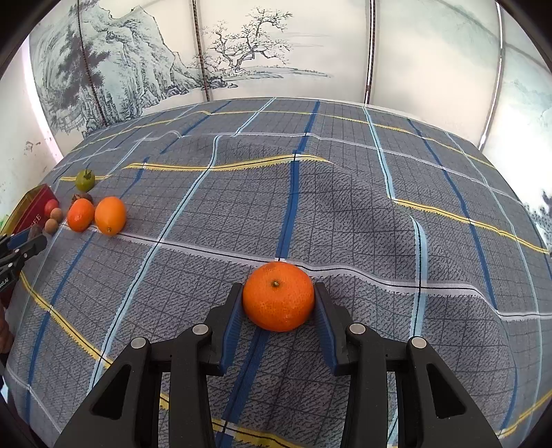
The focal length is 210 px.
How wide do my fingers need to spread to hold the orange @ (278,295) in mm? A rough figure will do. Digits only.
37
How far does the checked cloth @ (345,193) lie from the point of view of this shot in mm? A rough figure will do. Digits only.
161
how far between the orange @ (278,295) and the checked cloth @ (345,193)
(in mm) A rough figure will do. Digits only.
102
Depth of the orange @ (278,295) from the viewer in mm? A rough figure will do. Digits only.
99
